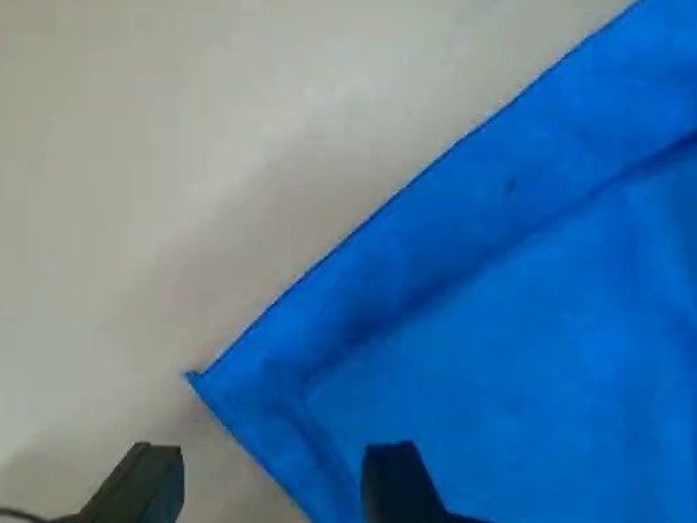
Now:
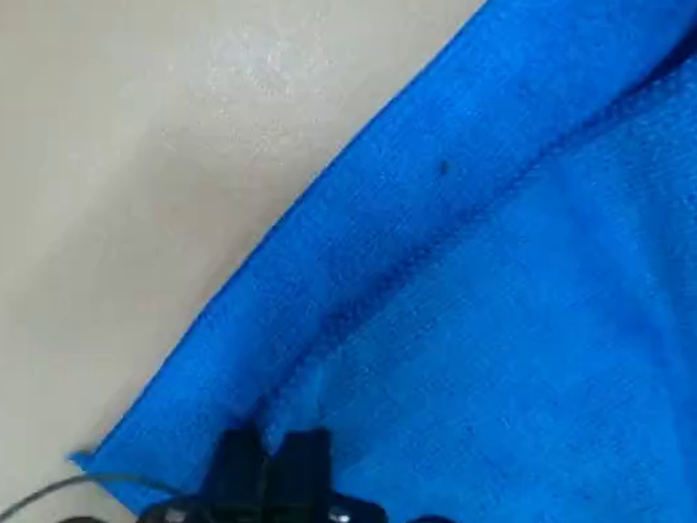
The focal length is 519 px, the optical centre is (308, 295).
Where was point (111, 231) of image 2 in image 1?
[242, 206]
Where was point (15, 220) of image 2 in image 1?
[173, 190]
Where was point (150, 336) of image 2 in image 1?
[259, 290]
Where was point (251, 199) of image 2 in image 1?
[352, 194]
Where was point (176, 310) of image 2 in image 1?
[282, 272]
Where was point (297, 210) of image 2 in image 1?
[387, 206]
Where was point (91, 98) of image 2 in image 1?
[243, 105]
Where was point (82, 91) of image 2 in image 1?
[237, 99]
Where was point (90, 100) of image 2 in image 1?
[242, 107]
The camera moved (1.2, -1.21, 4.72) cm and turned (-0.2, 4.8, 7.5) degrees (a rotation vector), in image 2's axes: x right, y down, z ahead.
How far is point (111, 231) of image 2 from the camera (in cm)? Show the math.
Same point in image 1: (242, 206)
Lens distortion: small
Corrected for the turn = (242, 206) rotated by (0.2, -4.8, -7.5) degrees = (186, 215)
Parallax in x = 186 - 111 = 75 px
Pixels from centre = 186 - 308 = -122 px
Depth = (focal length * move right - pixels from centre * move ahead) / parallax = (519 * 1.2 - (-122) * 4.72) / 75 = (622.8 - (-575.84)) / 75 = 1198.64 / 75 = 16.0 cm
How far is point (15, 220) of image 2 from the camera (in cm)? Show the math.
Same point in image 1: (173, 190)
Lens distortion: small
Corrected for the turn = (173, 190) rotated by (0.2, -4.8, -7.5) degrees = (112, 207)
Parallax in x = 112 - 15 = 97 px
Pixels from centre = 112 - 308 = -196 px
Depth = (focal length * move right - pixels from centre * move ahead) / parallax = (519 * 1.2 - (-196) * 4.72) / 97 = (622.8 - (-925.12)) / 97 = 1547.92 / 97 = 16.0 cm
